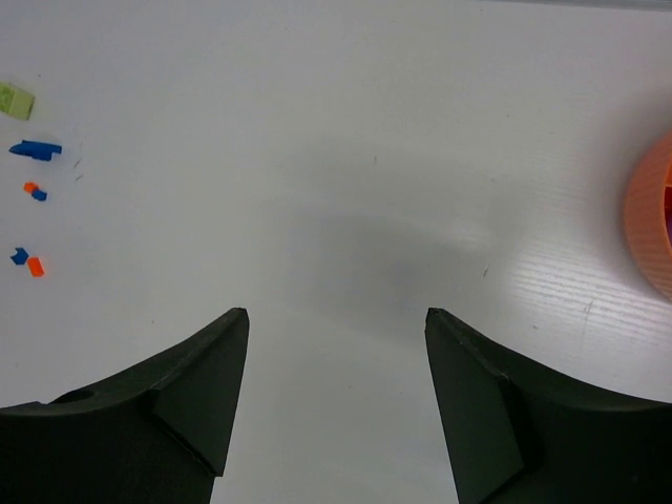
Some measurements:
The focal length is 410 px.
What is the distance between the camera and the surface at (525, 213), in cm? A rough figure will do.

32 centimeters

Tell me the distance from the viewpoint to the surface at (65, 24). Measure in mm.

485 millimeters

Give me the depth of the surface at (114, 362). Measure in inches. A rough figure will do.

19 inches

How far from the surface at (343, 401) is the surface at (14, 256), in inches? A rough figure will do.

18 inches

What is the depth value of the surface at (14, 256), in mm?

519 millimeters

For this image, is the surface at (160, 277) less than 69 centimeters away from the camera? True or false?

true

